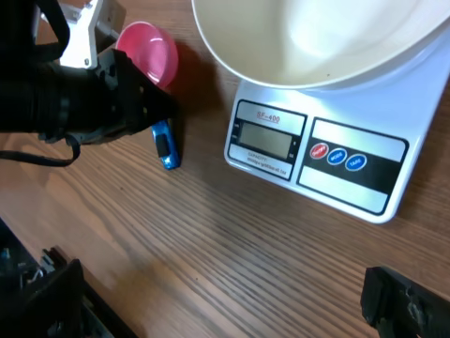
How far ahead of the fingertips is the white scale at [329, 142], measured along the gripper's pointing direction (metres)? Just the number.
0.14

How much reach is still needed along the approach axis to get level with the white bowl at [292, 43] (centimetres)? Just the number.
18

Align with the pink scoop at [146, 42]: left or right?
left

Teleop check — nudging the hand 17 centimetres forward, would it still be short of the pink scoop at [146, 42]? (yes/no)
Yes.

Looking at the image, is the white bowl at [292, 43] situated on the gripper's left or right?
right

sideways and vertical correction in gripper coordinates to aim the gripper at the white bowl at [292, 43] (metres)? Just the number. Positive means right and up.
0.05, 0.06

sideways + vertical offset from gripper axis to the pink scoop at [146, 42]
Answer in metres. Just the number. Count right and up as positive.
-0.09, 0.06

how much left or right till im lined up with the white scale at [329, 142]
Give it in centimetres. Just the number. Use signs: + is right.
8

